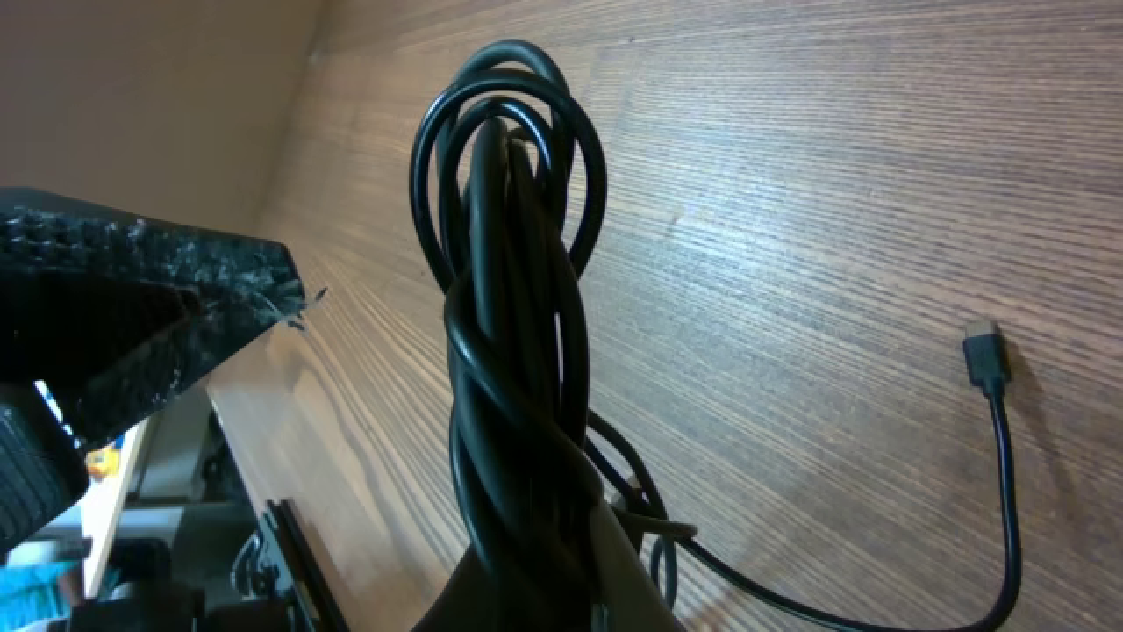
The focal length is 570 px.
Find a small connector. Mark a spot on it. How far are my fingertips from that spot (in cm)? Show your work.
Where the fingertips would meet: pixel (554, 523), depth ≈ 9.5 cm
Small connector: pixel (985, 344), depth ≈ 17.9 cm
Ahead = object depth - fingertip depth = 17.9 - 9.5 = 8.4 cm
Right of the fingertips ≈ 13.6 cm
Down from the fingertips ≈ -2.5 cm
Straight-line distance = sqrt(ahead^2 + right^2 + down^2) = sqrt(8.4^2 + 13.6^2 + (-2.5)^2) = 16.2 cm
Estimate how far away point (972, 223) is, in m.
0.190
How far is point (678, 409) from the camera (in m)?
0.259
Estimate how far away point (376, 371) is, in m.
0.475
